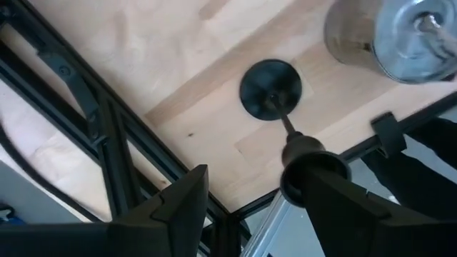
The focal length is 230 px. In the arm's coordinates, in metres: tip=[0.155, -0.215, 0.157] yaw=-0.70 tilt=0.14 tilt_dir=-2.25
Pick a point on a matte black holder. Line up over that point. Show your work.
Matte black holder: pixel (270, 87)
Going straight down, the gripper lands at: (239, 78)
Error right in the picture ≈ 0.034 m
Error up in the picture ≈ -0.009 m
Picture right, in the arm's axes = (cos(yaw), sin(yaw)) = (cos(-0.70), sin(-0.70)) = (0.765, -0.644)
Picture up, in the arm's axes = (-sin(yaw), cos(yaw)) = (0.644, 0.765)
Move = error right * picture right + error up * picture up = 0.034 * (0.765, -0.644) + (-0.009) * (0.644, 0.765) = (0.020, -0.029) m
Target = tip + move = (0.155, -0.215) + (0.020, -0.029) = (0.175, -0.244) m
Distance to move = sqrt(0.020^2 + (-0.029)^2) = 0.035 m
Lined up before the move (within 0.02 m)? 0.035 >= 0.02, so no
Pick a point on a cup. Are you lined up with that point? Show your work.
Cup: pixel (303, 158)
Going straight down, the gripper lands at: (239, 78)
Error right in the picture ≈ 0.022 m
Error up in the picture ≈ 0.009 m, ignoring height (the point only appears below the landing spot because of the viewpoint)
Picture right, in the arm's axes = (cos(yaw), sin(yaw)) = (cos(-0.70), sin(-0.70)) = (0.765, -0.644)
Picture up, in the arm's axes = (-sin(yaw), cos(yaw)) = (0.644, 0.765)
Move = error right * picture right + error up * picture up = 0.022 * (0.765, -0.644) + 0.009 * (0.644, 0.765) = (0.023, -0.007) m
Target = tip + move = (0.155, -0.215) + (0.023, -0.007) = (0.178, -0.222) m
Distance to move = sqrt(0.023^2 + (-0.007)^2) = 0.024 m
Lined up (within 0.02 m)? 0.024 >= 0.02, so no
